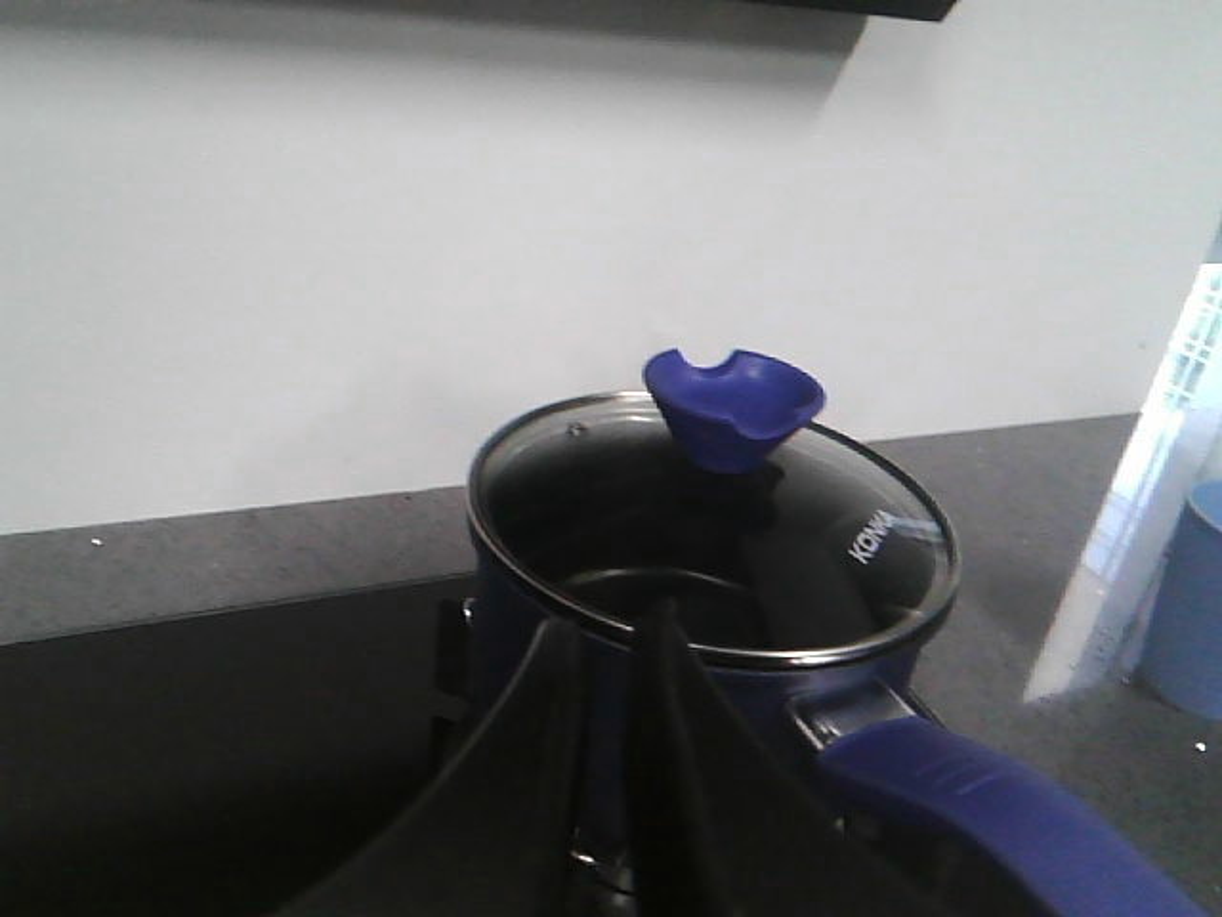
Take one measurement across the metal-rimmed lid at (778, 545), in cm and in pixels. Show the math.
Real span ≈ 16.0 cm
Edges: (468, 490), (957, 578)
Apparent span = √((957 - 468)² + (578 - 490)²) = 497 px
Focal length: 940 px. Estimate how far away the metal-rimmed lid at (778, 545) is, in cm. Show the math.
Distance = focal length · real span / apparent span = 940 · 16.0 / 497 = 30.3 cm
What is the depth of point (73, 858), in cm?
34.4
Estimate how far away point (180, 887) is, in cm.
34.0
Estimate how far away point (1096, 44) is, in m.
0.63
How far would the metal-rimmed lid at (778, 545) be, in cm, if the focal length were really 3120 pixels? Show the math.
Distance = focal length · real span / apparent span = 3120 · 16.0 / 497 = 100.4 cm
